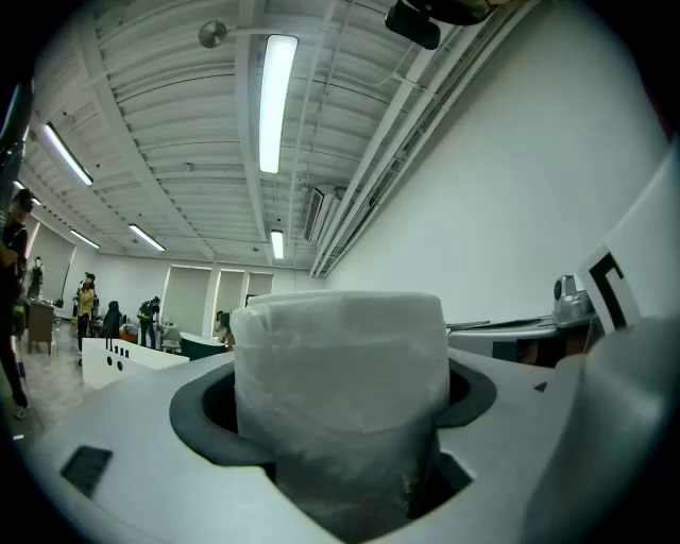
Input: Depth estimate for the point at x=389, y=147, please. A rough figure will do.
Output: 132 cm
Input: Depth order question: does the point at x=408, y=236 come after the point at x=350, y=206 going away from the camera? Yes or no?
Output: no
Input: Going by depth from the camera, is the point at x=412, y=134 the nearer one relative to the point at x=305, y=192? Yes or no?
Output: yes
Input: Which one's nearer, the point at x=376, y=287 or the point at x=459, y=204?
Output: the point at x=459, y=204
Input: What's the length of the vector from the point at x=408, y=236 to the point at x=376, y=287? A rough figure will do.
Output: 87 cm
Input: Give an estimate of the distance between the point at x=459, y=204 and the point at x=350, y=206. A rough figure will do.
Output: 167 cm
Input: From the point at x=412, y=134, how far is the point at x=305, y=192? A rough figure will do.
Output: 171 cm
